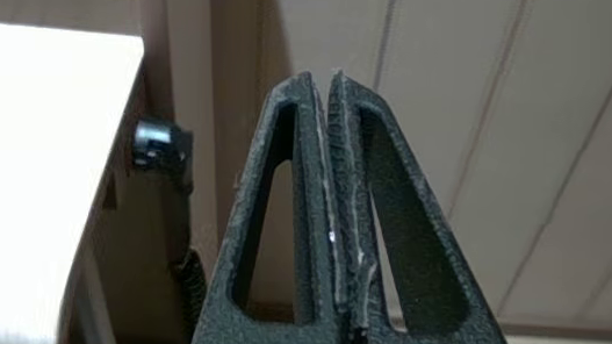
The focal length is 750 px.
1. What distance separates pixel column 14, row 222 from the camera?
The depth is 38.5 cm.
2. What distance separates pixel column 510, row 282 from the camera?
The depth is 114.0 cm.
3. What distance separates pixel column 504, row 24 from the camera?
The depth is 73.9 cm.
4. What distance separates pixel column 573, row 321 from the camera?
The depth is 122.4 cm.
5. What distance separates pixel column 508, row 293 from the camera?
The depth is 116.3 cm.
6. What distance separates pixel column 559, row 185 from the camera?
The depth is 94.3 cm.
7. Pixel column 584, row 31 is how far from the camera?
Depth: 74.4 cm.
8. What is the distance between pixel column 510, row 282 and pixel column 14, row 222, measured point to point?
It comes to 88.9 cm.
